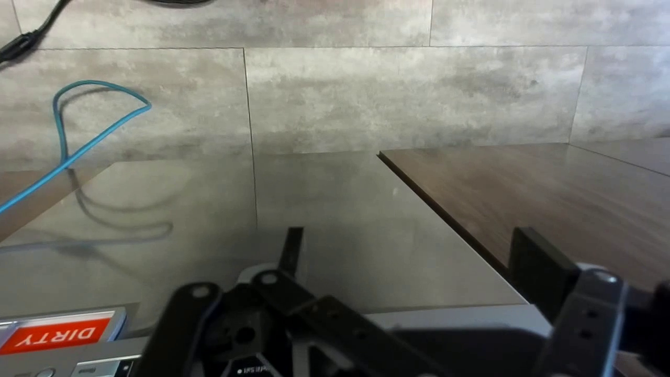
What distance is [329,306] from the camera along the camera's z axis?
0.095 m

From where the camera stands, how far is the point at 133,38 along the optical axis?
2.786ft

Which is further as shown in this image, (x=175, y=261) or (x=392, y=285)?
(x=175, y=261)

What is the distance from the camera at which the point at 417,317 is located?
1.083ft

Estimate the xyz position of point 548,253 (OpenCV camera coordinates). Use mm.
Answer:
(73, 22, 133)

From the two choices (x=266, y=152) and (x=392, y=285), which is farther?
(x=266, y=152)

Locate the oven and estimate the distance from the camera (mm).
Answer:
(356, 209), 586 mm

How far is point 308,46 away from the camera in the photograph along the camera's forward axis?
0.913 metres

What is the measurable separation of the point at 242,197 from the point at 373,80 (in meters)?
0.502

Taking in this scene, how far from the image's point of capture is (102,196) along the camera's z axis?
0.653m

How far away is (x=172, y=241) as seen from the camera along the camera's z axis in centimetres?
49.0

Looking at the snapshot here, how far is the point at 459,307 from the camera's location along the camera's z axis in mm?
355

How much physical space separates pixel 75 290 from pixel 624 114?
1.373 metres

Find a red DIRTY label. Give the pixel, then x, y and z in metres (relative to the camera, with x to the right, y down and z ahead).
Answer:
(55, 335), at (-0.234, 0.120, 0.319)

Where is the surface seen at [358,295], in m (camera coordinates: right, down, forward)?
(0.021, 0.102, 0.377)

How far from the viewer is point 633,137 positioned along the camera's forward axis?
1.163m

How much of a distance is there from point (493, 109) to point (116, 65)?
0.943 meters

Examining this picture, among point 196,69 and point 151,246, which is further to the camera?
point 196,69

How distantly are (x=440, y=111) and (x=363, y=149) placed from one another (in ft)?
0.763
